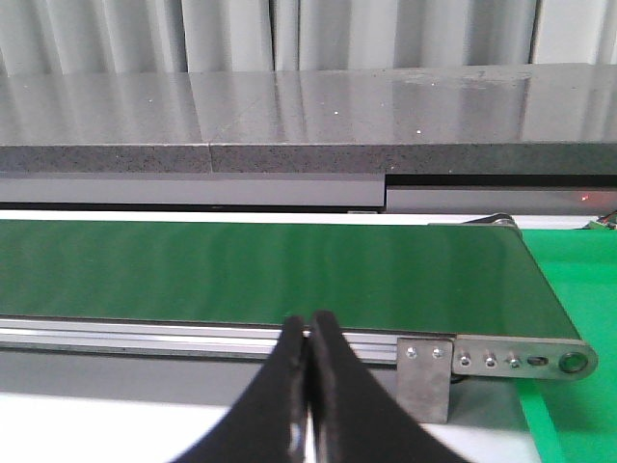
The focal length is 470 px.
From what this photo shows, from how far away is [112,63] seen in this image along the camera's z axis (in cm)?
109.6

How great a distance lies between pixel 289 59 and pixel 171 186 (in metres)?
0.523

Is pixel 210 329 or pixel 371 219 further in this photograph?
pixel 371 219

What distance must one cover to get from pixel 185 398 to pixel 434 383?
180 mm

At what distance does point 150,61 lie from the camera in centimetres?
109.8

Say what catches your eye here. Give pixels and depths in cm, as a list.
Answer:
- bright green sheet [578,288]: 43.6 cm

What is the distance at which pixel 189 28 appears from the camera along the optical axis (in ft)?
3.370

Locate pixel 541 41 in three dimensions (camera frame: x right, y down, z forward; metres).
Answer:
(0.473, -0.370, 0.983)

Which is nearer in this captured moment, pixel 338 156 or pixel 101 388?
pixel 101 388

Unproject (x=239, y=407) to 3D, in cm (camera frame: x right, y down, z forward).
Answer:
(-1.2, 3.0, 7.5)

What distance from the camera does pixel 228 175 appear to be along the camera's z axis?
0.609 meters

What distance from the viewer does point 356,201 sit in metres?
0.601

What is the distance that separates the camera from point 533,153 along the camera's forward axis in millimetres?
537

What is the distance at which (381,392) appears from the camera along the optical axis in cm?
8.0

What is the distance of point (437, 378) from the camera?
0.295 m

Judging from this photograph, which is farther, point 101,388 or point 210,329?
point 101,388

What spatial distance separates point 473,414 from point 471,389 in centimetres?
2.3

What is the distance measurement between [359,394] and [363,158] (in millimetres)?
502
